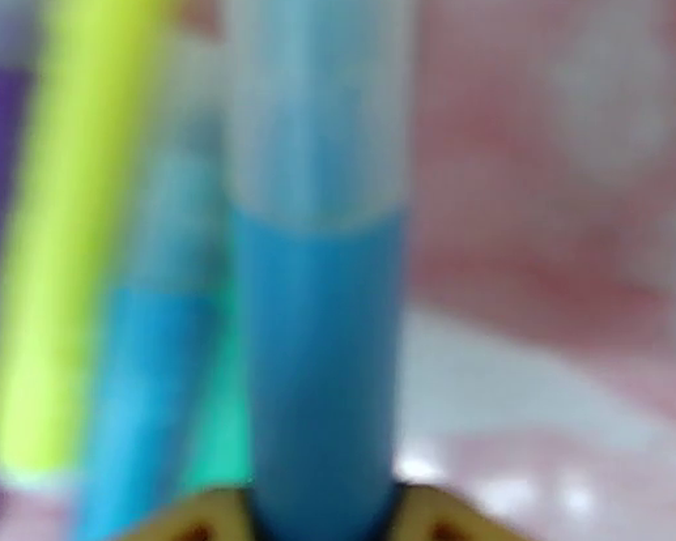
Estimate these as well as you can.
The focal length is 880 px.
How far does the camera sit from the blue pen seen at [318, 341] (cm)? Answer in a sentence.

The camera is separated from the blue pen seen at [318, 341] by 7.3 centimetres.

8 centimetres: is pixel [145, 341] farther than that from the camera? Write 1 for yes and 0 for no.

1

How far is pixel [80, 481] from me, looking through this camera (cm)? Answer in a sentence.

Along the camera's viewing axis, pixel [80, 481] is 13.6 centimetres out.

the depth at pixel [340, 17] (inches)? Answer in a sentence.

From the lens, pixel [340, 17] is about 2.4 inches away.

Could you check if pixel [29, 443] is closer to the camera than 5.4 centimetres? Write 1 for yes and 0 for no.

0

